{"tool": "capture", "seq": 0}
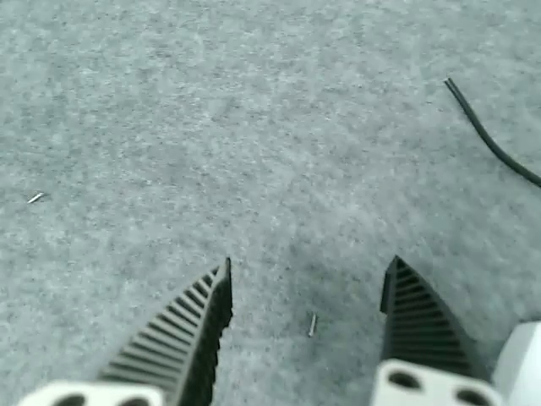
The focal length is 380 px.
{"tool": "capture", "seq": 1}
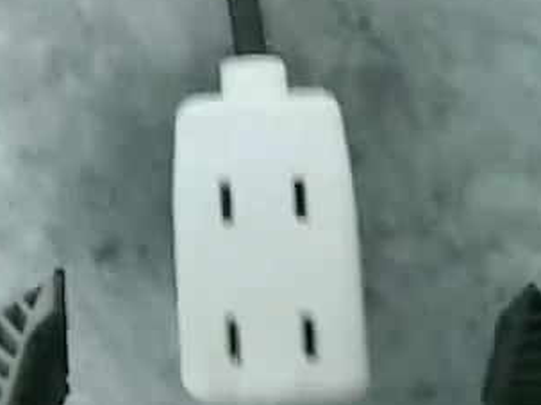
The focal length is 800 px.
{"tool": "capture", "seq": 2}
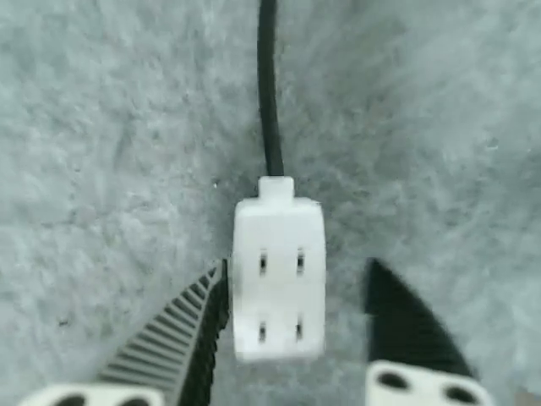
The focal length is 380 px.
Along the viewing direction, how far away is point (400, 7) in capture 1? 15.3 cm.
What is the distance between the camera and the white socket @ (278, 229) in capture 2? 12.0 cm.
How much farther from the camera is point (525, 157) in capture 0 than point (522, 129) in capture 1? 4.9 cm.
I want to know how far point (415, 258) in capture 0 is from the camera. 18.8 cm.
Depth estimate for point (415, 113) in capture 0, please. 21.4 cm.
